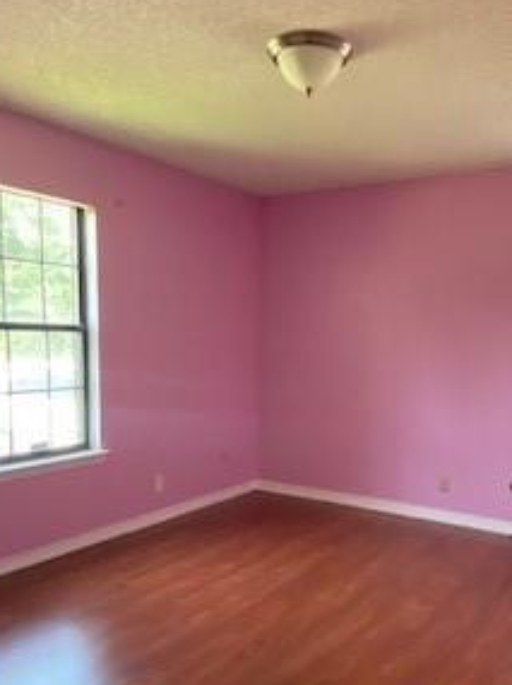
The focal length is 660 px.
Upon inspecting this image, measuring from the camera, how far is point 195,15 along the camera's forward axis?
254cm

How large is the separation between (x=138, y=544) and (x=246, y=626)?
4.68 feet

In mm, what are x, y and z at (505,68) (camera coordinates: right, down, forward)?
(1067, -1141, 2842)

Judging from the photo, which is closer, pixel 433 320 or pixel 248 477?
pixel 433 320

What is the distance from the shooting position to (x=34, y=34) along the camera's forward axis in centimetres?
279

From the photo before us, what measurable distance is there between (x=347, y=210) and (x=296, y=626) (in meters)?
3.23

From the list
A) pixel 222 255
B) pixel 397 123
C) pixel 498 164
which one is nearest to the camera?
pixel 397 123

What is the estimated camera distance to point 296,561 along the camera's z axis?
155 inches

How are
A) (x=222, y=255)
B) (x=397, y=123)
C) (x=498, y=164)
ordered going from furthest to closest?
(x=222, y=255) → (x=498, y=164) → (x=397, y=123)

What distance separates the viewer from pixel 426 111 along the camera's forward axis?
3424mm

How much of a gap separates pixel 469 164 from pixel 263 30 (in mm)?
2300

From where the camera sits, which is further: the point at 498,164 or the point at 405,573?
the point at 498,164

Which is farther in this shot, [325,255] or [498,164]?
[325,255]

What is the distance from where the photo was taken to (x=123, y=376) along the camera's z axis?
446cm

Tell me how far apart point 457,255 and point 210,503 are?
2.65 m

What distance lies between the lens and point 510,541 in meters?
4.19

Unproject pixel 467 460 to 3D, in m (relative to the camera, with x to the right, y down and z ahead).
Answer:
(1.52, 0.85, 4.55)

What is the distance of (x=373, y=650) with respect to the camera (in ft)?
9.08

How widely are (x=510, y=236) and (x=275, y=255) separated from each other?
196 cm

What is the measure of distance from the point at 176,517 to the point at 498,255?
2.94m

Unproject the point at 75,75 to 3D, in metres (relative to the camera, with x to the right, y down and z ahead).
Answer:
(-0.78, -1.17, 3.20)

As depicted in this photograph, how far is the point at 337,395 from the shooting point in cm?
525

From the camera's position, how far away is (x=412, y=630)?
2945mm
